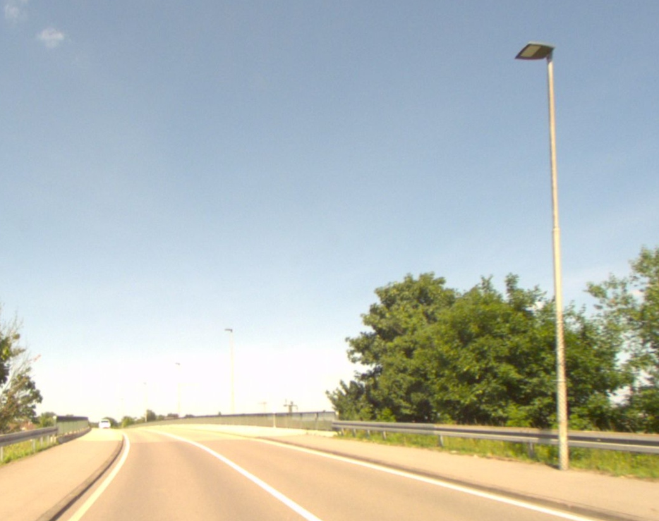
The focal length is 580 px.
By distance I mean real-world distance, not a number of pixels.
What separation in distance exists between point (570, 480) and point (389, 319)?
55.5ft

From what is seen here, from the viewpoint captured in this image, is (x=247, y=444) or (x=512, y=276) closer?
(x=512, y=276)

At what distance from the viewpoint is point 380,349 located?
27.1m

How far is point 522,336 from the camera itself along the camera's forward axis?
66.3 ft

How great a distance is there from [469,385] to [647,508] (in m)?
11.5

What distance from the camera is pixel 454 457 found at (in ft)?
51.3

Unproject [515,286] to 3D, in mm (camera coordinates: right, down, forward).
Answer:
(5738, 1043, 21142)

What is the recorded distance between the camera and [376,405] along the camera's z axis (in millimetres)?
28022

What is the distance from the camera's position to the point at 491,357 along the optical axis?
63.7 feet

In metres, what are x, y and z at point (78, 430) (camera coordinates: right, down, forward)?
(-14.17, 9.27, 29.79)

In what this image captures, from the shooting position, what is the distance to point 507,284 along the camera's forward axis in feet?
69.5

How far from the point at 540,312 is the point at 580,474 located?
424 inches

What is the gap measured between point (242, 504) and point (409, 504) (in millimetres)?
2643

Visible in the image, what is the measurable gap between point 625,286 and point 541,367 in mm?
5319

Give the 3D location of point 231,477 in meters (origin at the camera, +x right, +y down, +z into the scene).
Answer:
(-2.14, 4.80, 12.35)

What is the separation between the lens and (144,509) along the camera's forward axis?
818cm

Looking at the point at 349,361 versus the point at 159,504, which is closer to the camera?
the point at 159,504

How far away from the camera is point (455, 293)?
3025 cm

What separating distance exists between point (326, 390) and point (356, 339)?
3829 millimetres

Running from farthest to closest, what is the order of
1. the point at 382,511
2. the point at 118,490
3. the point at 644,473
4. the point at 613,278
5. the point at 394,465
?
1. the point at 613,278
2. the point at 394,465
3. the point at 644,473
4. the point at 118,490
5. the point at 382,511

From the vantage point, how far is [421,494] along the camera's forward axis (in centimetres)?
1006

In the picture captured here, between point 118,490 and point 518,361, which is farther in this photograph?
point 518,361

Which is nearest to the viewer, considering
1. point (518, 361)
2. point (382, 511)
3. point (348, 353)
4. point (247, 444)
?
point (382, 511)
